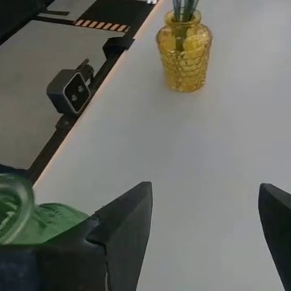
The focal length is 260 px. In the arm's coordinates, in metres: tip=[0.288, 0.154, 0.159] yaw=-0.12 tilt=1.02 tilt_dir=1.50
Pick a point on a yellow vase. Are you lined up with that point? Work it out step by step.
Yellow vase: pixel (183, 49)
Going straight down, the gripper lands at: (210, 277)
Offset right in the picture ≈ -0.017 m
Offset up in the picture ≈ 0.251 m
Picture right, in the arm's axes = (cos(yaw), sin(yaw)) = (cos(-0.12), sin(-0.12)) = (0.993, -0.120)
Picture up, in the arm's axes = (-sin(yaw), cos(yaw)) = (0.120, 0.993)
Move = offset right × picture right + offset up × picture up = -0.017 × (0.993, -0.120) + 0.251 × (0.120, 0.993) = (0.013, 0.251) m
New position = tip + move = (0.288, 0.154) + (0.013, 0.251) = (0.301, 0.405) m
Length of the move = √(0.013² + 0.251²) = 0.251 m
Lined up (within 0.02 m)? 0.251 ≥ 0.02, so no
